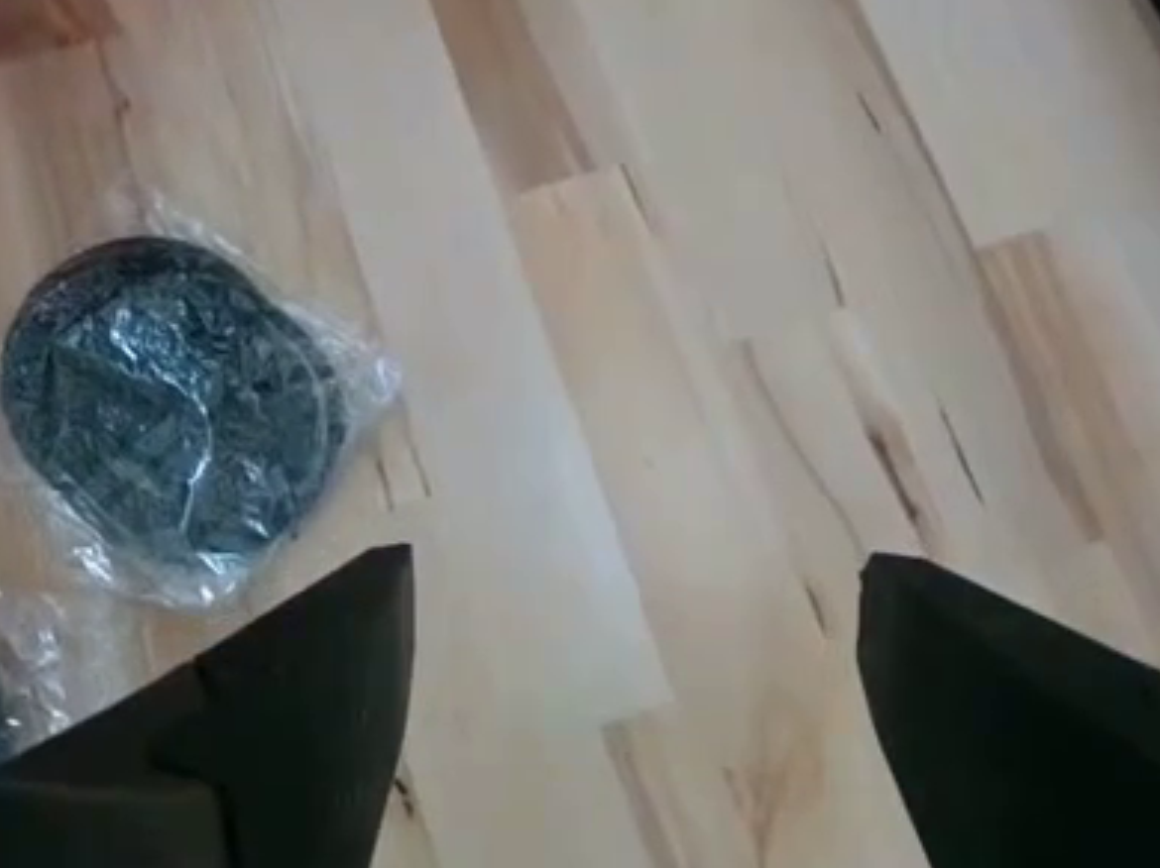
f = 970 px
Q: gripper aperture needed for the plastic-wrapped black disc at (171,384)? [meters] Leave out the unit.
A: 0.098
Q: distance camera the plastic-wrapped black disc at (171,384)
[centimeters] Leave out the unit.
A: 25.1
